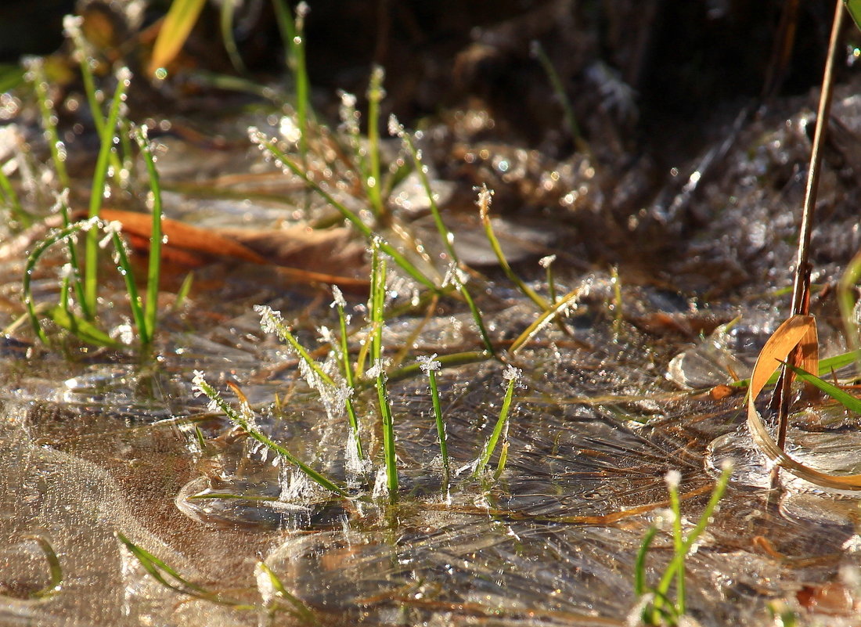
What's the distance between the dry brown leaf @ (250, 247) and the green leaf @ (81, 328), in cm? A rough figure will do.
Best guess: 8 cm.
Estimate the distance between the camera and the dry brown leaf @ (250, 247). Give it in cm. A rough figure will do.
39 cm, roughly.
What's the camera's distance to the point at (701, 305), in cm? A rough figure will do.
Roughly 36 cm.
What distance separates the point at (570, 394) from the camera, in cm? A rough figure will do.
It's about 31 cm away.
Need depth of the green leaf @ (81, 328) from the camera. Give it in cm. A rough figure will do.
That's 32 cm.
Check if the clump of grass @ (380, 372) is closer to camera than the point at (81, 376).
Yes
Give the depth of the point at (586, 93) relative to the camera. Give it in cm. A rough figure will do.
Roughly 46 cm from the viewpoint.
